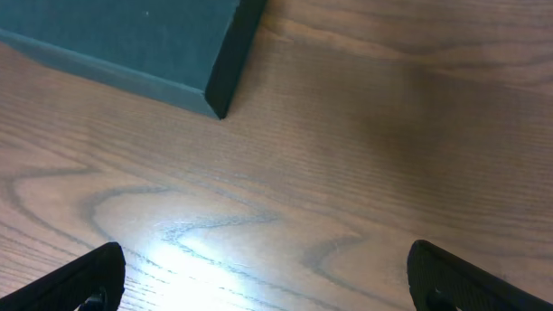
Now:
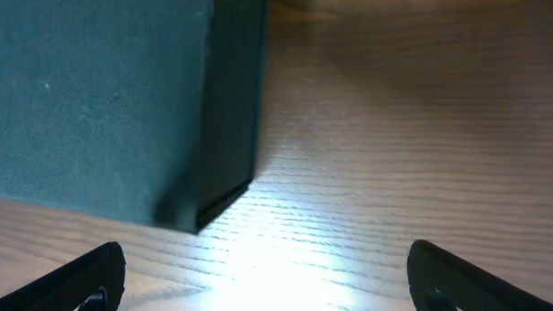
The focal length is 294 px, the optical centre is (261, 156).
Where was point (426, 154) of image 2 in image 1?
[325, 123]
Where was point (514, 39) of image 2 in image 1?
[373, 74]
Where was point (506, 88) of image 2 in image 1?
[368, 97]
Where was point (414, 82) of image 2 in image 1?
[325, 84]
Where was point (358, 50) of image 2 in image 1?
[300, 61]
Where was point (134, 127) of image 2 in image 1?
[185, 42]
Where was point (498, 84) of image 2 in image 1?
[364, 94]
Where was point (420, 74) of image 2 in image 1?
[329, 80]
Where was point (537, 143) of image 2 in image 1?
[378, 127]
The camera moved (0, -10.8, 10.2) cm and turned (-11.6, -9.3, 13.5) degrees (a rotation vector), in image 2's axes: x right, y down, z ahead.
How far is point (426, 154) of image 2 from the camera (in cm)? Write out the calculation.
Same point in image 1: (325, 123)
Lens distortion: small
Corrected for the turn = (325, 123) rotated by (11.6, 9.3, -13.5) degrees = (364, 36)
Disparity in y = 36 − 154 = -118 px
Pixels from centre = 36 − 156 = -120 px
Depth = (focal length × move down − pixels from centre × move ahead) ÷ disparity = (294 × (-10.8) − (-120) × 10.2) ÷ (-118) = (-3175.2 − (-1224)) ÷ (-118) = -1951.2 ÷ (-118) = 16.5 cm
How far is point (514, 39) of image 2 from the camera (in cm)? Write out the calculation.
Same point in image 1: (373, 74)
Lens distortion: small
Corrected for the turn = (373, 74) rotated by (11.6, 9.3, -13.5) degrees = (411, -40)
Disparity in x = 411 − 514 = -103 px
Pixels from centre = 411 − 261 = 150 px
Depth = (focal length × move right − pixels from centre × move ahead) ÷ disparity = (294 × 0 − 150 × 10.2) ÷ (-103) = (0 − 1530) ÷ (-103) = -1530 ÷ (-103) = 14.9 cm
